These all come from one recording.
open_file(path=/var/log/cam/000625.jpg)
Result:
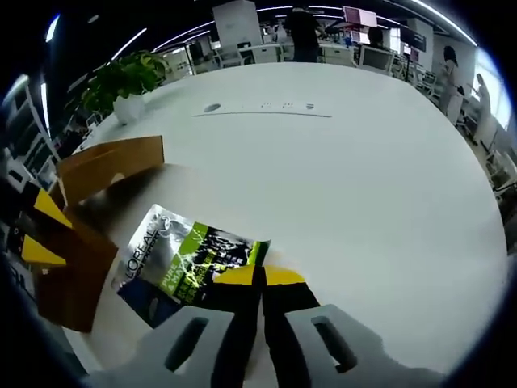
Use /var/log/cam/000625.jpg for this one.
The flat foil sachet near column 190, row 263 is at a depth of 131 millimetres.
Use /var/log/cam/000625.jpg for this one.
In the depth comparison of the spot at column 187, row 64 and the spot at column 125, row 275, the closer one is the spot at column 125, row 275.
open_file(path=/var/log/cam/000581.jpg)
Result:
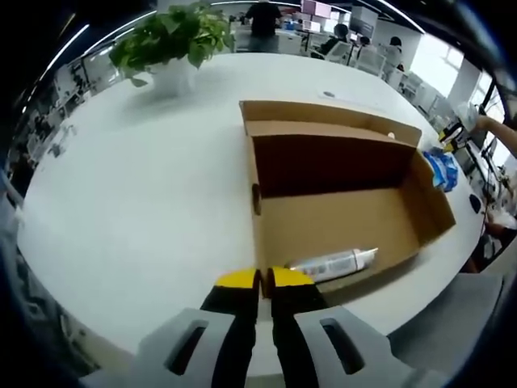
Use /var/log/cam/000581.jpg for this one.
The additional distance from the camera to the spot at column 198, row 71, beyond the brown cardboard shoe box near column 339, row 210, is 305 millimetres.
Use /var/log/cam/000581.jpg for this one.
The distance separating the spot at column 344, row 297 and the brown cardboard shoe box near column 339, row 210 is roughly 122 millimetres.
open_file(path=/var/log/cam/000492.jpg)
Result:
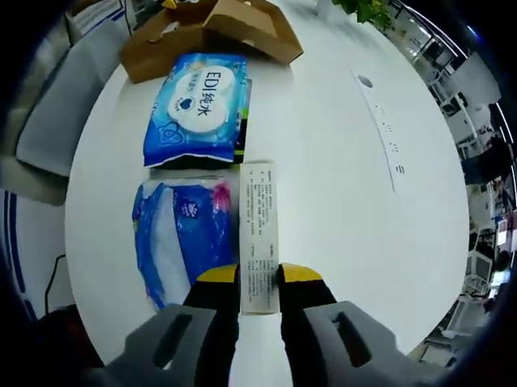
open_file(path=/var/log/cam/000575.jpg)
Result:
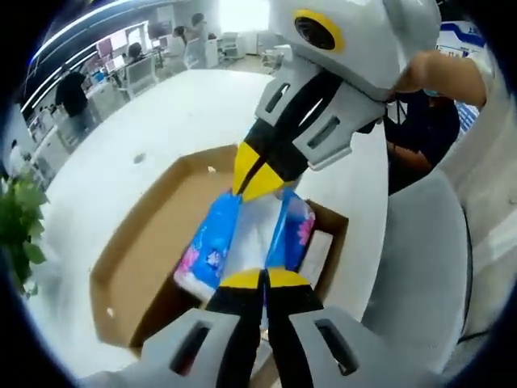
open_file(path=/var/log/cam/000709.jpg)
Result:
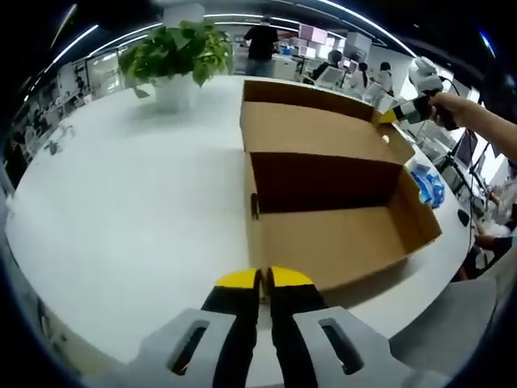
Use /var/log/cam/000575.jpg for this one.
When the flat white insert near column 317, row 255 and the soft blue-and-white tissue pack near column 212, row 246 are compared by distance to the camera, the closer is the soft blue-and-white tissue pack.
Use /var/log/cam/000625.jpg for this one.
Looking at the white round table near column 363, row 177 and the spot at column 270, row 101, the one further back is the spot at column 270, row 101.
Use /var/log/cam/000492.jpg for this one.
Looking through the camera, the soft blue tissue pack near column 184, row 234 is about 114 millimetres away.
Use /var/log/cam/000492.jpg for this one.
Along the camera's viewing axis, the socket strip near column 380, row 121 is 241 millimetres out.
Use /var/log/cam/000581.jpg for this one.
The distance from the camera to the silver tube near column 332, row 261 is 164 millimetres.
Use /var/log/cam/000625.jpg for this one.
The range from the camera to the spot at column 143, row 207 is 188 millimetres.
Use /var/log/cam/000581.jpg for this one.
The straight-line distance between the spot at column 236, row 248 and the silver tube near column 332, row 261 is 113 millimetres.
